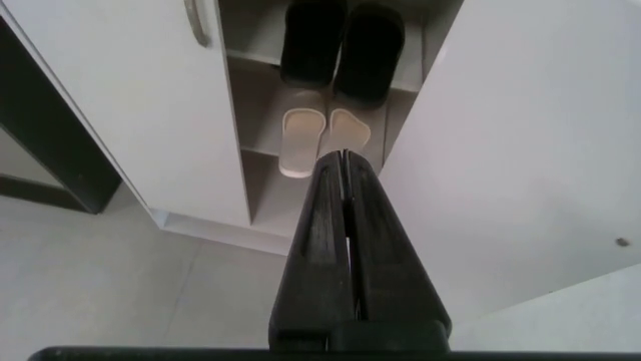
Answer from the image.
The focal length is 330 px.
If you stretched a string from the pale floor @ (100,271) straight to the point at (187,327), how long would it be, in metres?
Looks like 0.286 m.
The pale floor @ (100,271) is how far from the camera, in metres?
The depth is 0.867 m.
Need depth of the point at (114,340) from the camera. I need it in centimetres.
78.5 cm or so.
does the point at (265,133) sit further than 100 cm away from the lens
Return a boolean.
False
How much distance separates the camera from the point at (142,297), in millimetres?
Roughly 843 mm from the viewpoint.
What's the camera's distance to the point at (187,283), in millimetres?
The point at (187,283) sits about 862 mm away.
